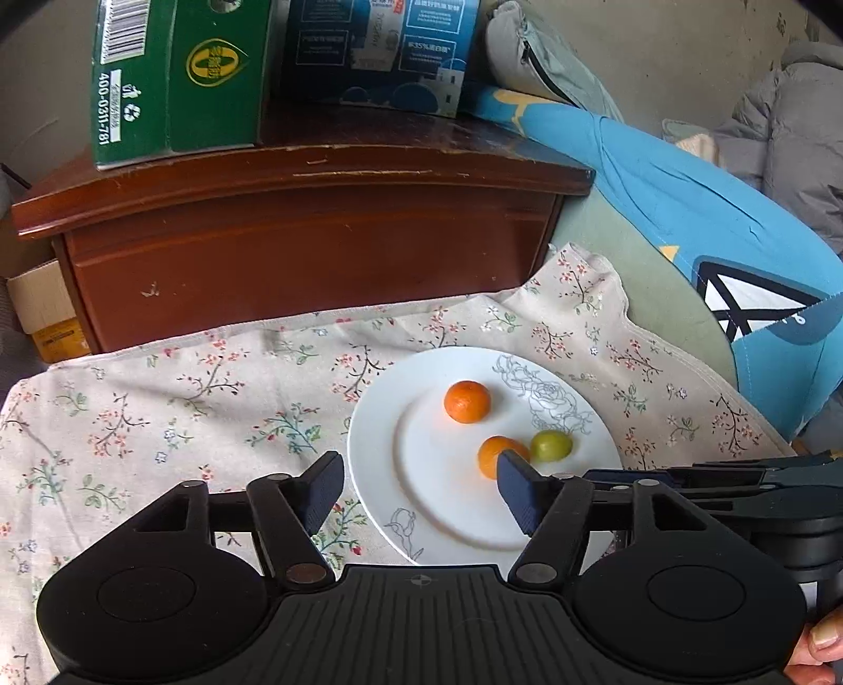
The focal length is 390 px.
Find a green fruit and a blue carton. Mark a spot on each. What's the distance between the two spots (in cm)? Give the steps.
Green fruit: pixel (550, 446), depth ~ 25.5 cm
Blue carton: pixel (379, 53), depth ~ 36.8 cm
Offset in the image plane ~ 45.7 cm
Depth offset = 36.8 - 25.5 = 11.3 cm
Distance = sqrt(offset in the image plane**2 + depth offset**2) = sqrt(45.7**2 + 11.3**2) = 47.1 cm
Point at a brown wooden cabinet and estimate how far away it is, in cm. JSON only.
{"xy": [316, 232], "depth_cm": 27.5}
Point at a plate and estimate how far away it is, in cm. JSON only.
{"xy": [390, 431], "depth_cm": 26.6}
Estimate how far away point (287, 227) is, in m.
0.261
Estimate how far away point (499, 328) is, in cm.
38.0
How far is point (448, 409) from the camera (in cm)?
28.1
